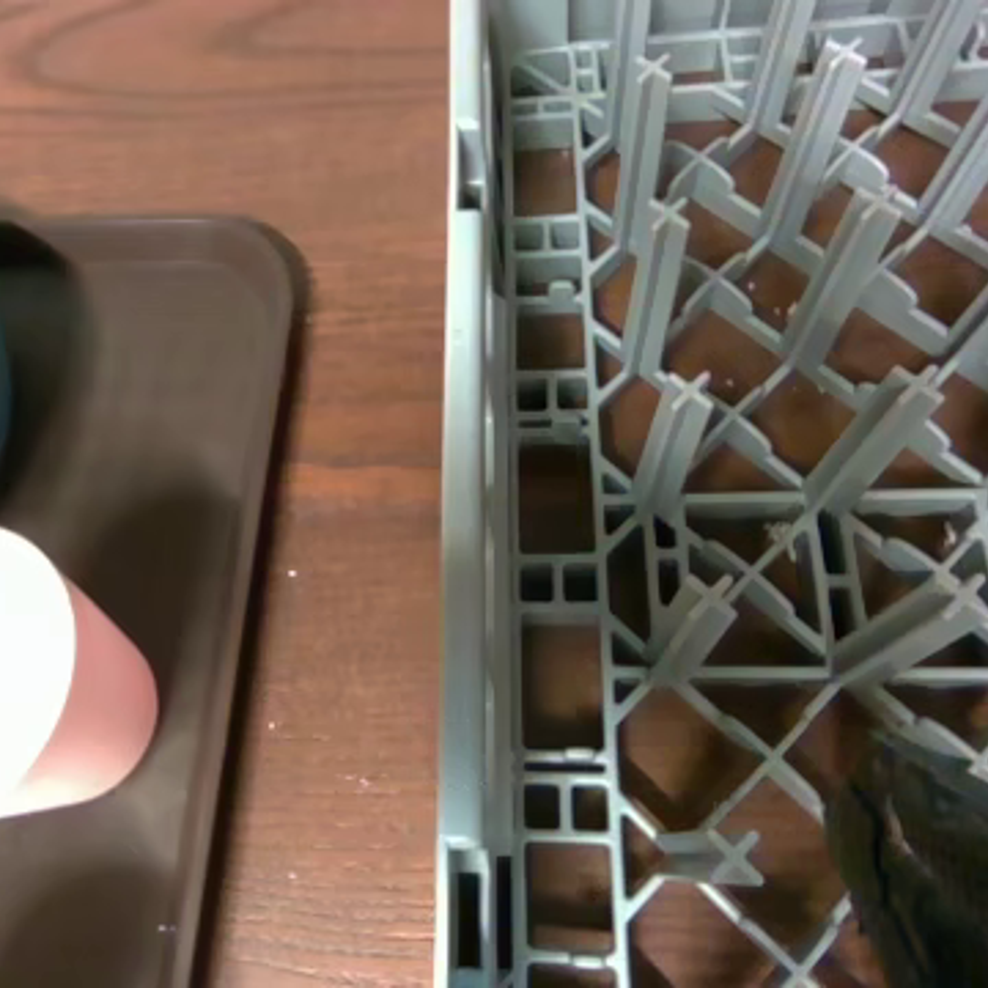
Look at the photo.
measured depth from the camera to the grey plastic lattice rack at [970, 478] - 11 inches.
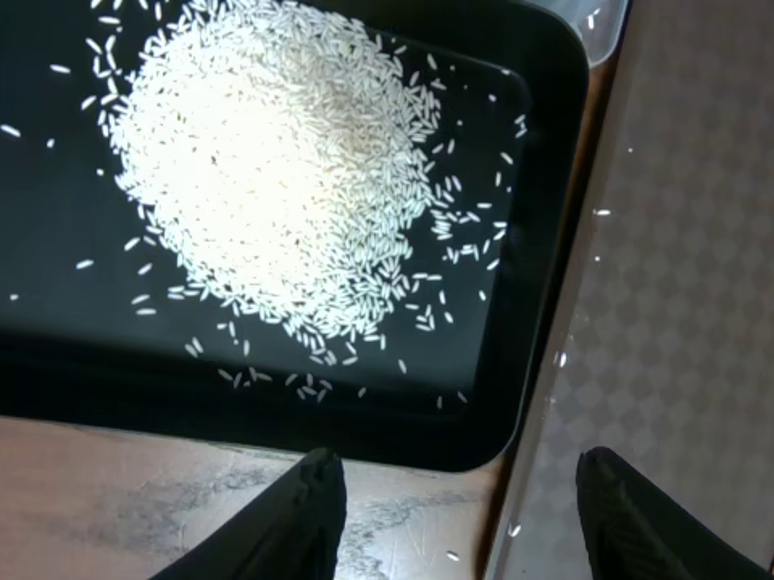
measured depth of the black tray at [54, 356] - 8 inches.
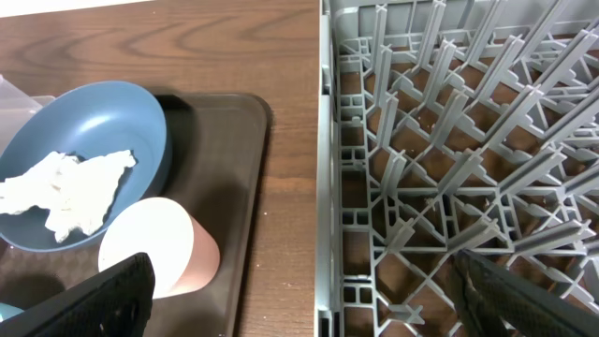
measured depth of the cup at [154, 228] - 9 inches.
